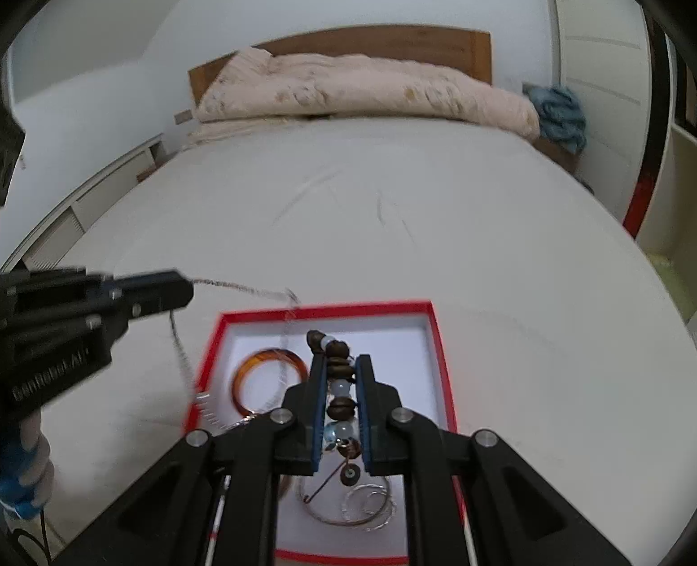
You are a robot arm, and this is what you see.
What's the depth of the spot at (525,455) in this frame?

6.3 in.

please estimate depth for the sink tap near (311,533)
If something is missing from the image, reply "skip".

skip

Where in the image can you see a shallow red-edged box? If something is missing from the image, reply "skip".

(440,347)

